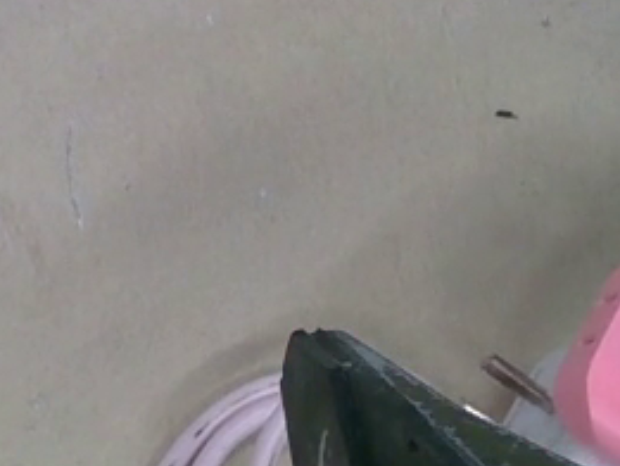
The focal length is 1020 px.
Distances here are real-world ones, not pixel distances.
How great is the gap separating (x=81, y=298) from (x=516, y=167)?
145 mm

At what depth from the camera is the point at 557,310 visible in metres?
0.34

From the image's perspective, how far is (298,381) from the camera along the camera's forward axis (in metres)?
0.15

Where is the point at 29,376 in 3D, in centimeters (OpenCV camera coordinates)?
(-8.2, 4.2, 29.0)

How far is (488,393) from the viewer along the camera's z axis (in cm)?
33.3

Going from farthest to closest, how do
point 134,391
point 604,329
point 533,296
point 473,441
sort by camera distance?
point 533,296, point 134,391, point 604,329, point 473,441

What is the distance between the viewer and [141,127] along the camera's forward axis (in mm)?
309

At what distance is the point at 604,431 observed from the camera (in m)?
0.24

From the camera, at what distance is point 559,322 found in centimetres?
34.3

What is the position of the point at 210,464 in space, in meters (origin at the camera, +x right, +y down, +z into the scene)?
(-0.030, 0.068, 0.302)

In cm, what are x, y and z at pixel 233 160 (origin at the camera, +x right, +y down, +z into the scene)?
(-2.4, -2.2, 31.6)

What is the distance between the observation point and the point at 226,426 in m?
0.31

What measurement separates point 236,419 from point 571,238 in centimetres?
12.3

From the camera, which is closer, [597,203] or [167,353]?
[167,353]

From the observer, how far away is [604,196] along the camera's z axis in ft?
1.16

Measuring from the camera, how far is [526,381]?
1.089 feet

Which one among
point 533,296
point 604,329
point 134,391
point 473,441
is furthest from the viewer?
point 533,296

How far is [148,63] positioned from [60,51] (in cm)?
2.7

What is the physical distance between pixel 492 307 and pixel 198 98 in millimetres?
112

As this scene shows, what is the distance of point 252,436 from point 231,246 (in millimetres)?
57

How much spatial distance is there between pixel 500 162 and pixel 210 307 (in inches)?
4.15

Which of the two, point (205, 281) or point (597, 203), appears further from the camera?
point (597, 203)
